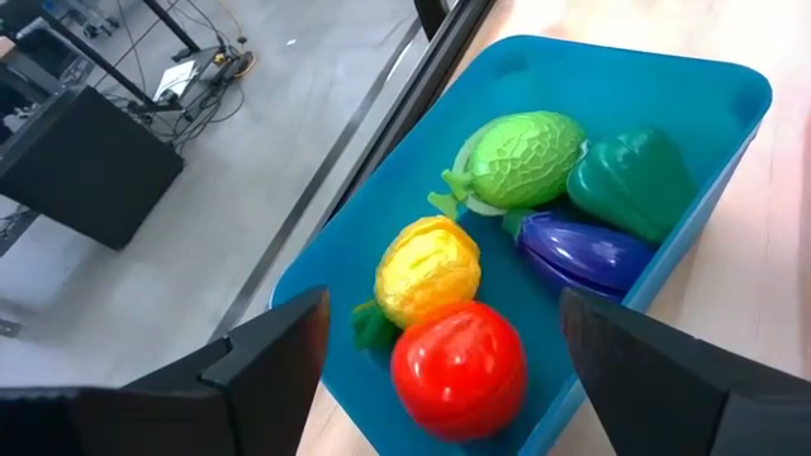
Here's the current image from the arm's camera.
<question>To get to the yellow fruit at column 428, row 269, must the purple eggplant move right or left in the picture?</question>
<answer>left</answer>
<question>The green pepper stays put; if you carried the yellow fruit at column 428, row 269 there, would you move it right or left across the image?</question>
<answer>right</answer>
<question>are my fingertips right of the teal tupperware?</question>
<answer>no</answer>
